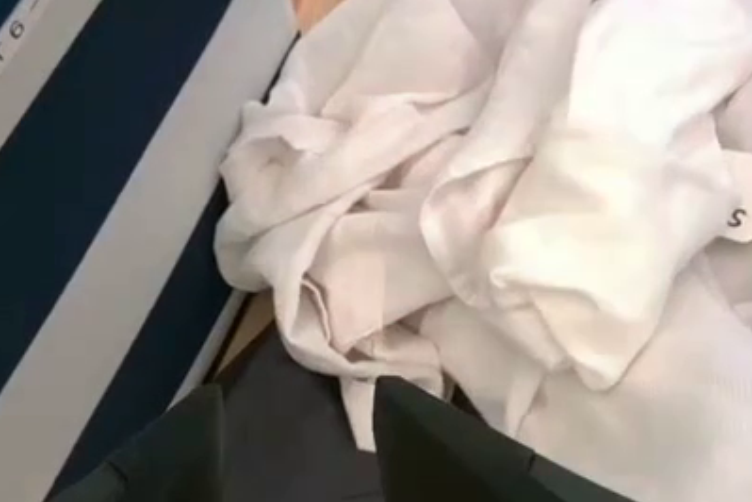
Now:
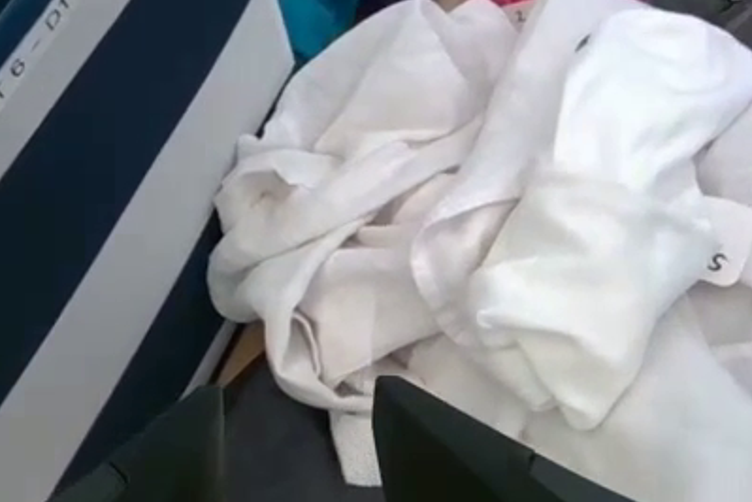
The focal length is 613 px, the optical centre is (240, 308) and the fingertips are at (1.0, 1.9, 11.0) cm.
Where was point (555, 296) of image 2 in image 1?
[570, 254]
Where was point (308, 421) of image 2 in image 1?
[318, 389]
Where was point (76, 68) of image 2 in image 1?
[78, 28]
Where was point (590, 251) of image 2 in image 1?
[606, 208]
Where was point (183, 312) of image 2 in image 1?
[189, 286]
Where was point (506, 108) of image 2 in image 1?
[517, 65]
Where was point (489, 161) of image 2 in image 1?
[500, 119]
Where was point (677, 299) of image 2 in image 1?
[695, 255]
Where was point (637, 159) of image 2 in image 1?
[654, 112]
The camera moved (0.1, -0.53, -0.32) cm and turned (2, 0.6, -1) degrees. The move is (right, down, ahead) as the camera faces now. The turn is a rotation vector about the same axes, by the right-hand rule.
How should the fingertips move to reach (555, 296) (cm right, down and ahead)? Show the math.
In image 1: (570, 254)
Lens distortion: small
With the camera's turn undone = (570, 254) rotated by (-2, -0.6, 1) degrees = (562, 281)
Disparity in y = 281 - 296 = -15 px
Pixels from centre = 281 - 308 = -27 px
Depth = (focal length * move down - pixels from centre * move ahead) / disparity = (613 * (-0.53) - (-27) * (-0.32)) / (-15) = (-324.89 - 8.64) / (-15) = -333.53 / (-15) = 22.2 cm
Right of the camera = (x - centre x) * depth / focal length = (555 - 240) * 22.2 / 613 = 11.4 cm
Down from the camera = (y - centre y) * depth / focal length = (296 - 308) * 22.2 / 613 = -0.4 cm
From the fingertips = (right, down, depth) - fingertips = (11.4, -0.4, 22.2) - (1.0, 1.9, 11.0) = (10.4, -2.3, 11.2) cm
Between the fingers? no
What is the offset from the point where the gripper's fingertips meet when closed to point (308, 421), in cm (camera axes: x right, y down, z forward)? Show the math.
In image 1: (318, 389)
Lens distortion: small
With the camera's turn undone = (318, 389) rotated by (-2, -0.6, 1) degrees = (310, 412)
Disparity in y = 412 - 421 = -9 px, too small to triangulate
Depth ≈ 32.0 cm
Right of the camera = (x - centre x) * depth / focal length = (308 - 240) * 32.0 / 613 = 3.5 cm
Down from the camera = (y - centre y) * depth / focal length = (421 - 308) * 32.0 / 613 = 5.9 cm
From the fingertips = (right, down, depth) - fingertips = (3.5, 5.9, 32.0) - (1.0, 1.9, 11.0) = (2.5, 4.0, 21.0) cm
Between the fingers? no
